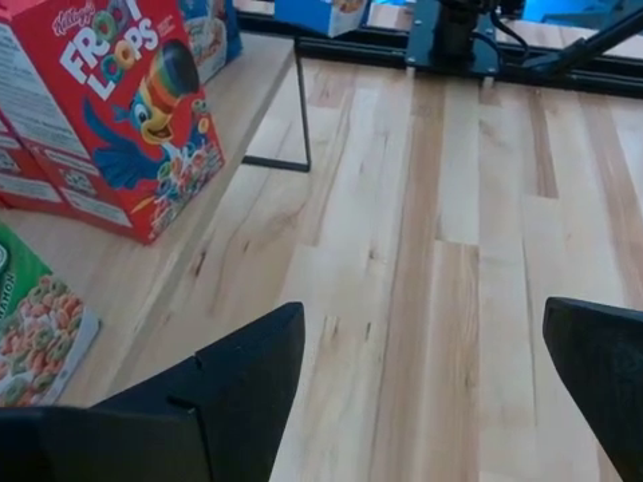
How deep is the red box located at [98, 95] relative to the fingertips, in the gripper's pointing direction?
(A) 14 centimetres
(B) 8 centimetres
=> (B) 8 centimetres
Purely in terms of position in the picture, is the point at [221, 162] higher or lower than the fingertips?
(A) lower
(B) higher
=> (B) higher
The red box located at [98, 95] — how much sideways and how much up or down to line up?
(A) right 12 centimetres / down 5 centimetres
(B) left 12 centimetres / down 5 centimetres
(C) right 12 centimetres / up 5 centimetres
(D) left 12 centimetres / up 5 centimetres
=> (D) left 12 centimetres / up 5 centimetres
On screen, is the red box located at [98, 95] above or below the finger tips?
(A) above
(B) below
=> (A) above
